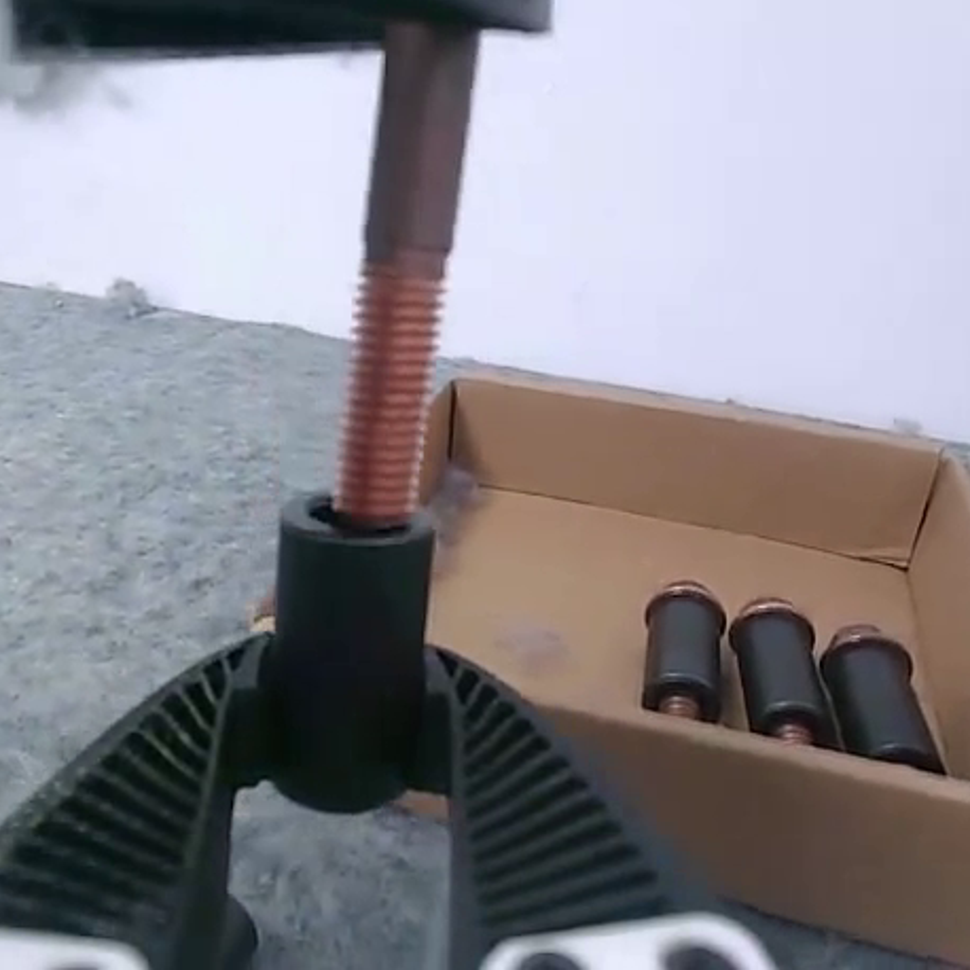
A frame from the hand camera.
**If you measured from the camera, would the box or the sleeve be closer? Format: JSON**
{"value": "sleeve"}

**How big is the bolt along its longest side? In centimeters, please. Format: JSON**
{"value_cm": 5.5}

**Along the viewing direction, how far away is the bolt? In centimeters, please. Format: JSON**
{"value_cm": 10.8}

